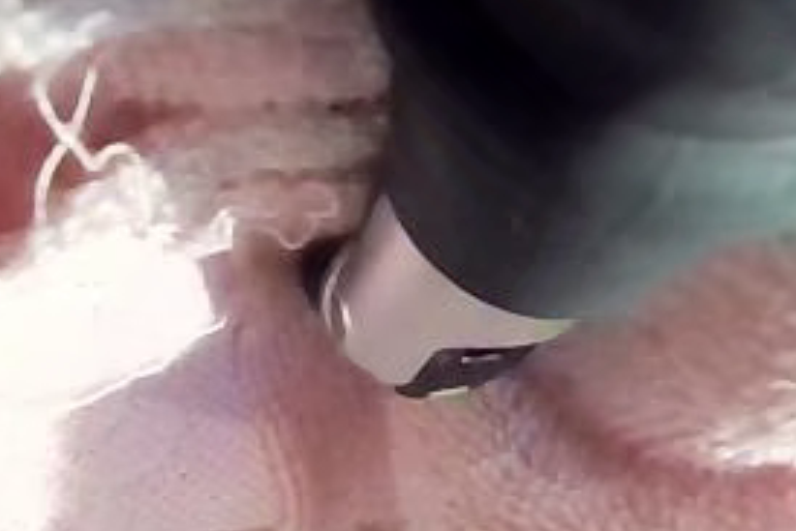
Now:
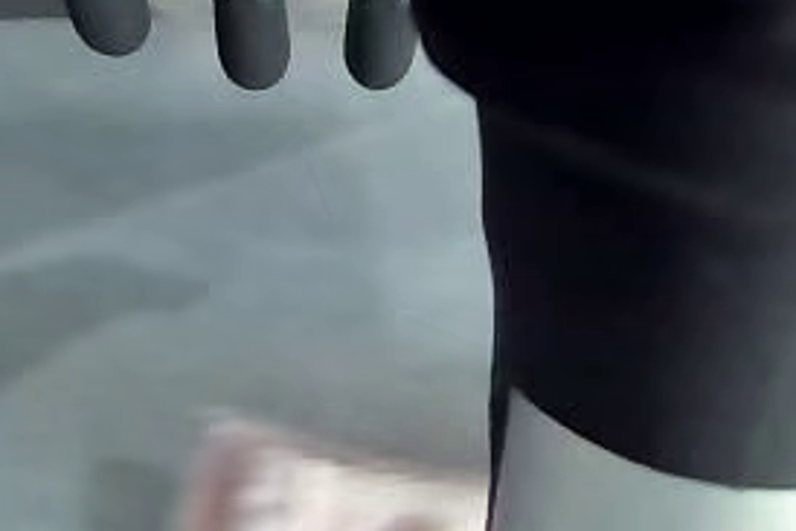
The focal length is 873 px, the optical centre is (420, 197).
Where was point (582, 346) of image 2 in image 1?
on the gripper
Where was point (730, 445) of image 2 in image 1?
on the gripper
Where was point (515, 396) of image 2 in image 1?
on the gripper
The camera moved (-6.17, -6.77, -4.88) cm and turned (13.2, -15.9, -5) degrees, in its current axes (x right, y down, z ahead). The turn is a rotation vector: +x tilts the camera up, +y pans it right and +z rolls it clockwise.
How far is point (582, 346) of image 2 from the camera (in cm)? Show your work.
Same point in image 1: it moves with the camera, so can't triangulate
Estimated depth: about 6.7 cm
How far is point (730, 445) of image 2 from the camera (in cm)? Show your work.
Same point in image 1: it moves with the camera, so can't triangulate
Estimated depth: about 6.5 cm
